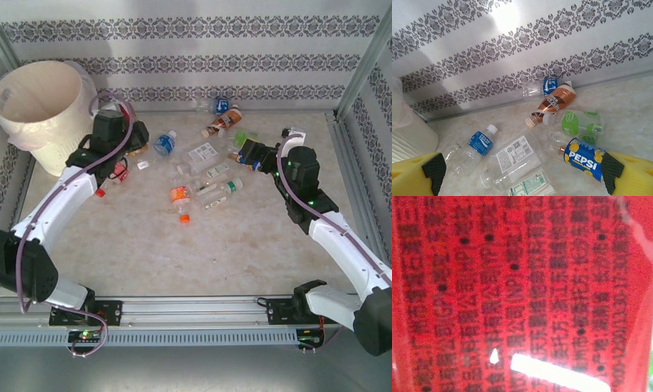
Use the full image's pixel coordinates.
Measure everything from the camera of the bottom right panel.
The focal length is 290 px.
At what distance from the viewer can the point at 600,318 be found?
2.39 inches

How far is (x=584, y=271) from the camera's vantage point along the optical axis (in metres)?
0.058

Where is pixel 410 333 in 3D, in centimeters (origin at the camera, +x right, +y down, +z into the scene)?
(-2.1, 0.7, 5.1)

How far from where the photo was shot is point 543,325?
5.7 cm

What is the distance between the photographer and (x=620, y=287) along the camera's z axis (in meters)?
0.061

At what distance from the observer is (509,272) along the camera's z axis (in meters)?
0.054

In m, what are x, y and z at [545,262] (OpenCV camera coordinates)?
(0.004, -0.006, 0.056)

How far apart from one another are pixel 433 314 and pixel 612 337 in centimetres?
3.6

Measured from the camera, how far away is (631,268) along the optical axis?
0.199 ft

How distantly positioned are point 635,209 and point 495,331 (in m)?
0.036

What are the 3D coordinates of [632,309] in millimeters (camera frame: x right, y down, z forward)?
(22, 3, 62)

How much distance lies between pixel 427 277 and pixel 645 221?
0.143 ft

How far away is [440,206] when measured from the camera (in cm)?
4.9

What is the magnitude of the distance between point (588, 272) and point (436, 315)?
3.0 centimetres

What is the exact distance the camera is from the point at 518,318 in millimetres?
56

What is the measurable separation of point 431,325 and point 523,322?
1.7cm

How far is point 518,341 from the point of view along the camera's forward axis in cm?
5.7
